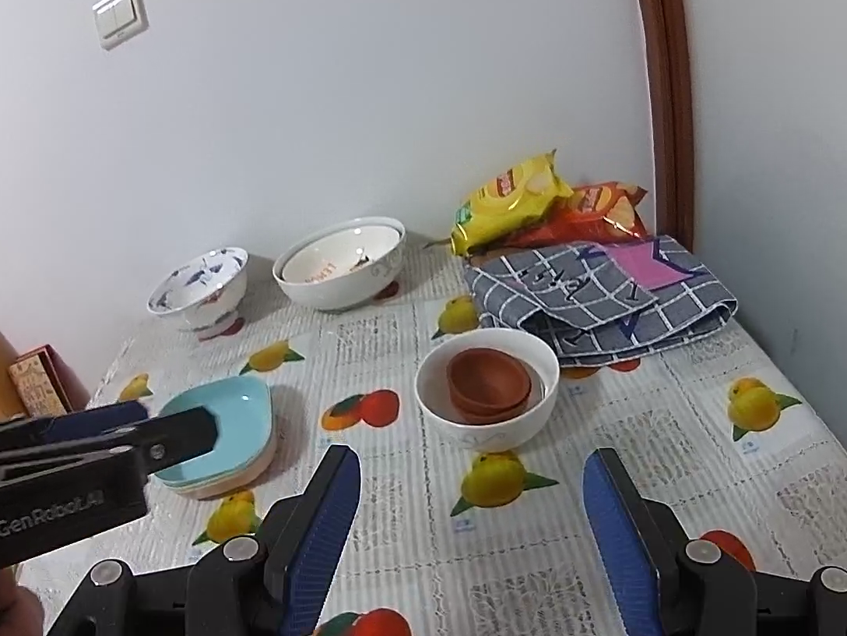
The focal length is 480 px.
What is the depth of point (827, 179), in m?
0.40
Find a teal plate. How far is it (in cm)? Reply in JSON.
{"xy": [239, 403], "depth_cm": 48.6}
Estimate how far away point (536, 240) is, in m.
0.65
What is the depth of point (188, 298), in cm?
69.1
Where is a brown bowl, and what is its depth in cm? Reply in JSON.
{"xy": [490, 386], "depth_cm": 41.0}
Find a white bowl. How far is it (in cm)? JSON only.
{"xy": [525, 347], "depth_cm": 43.1}
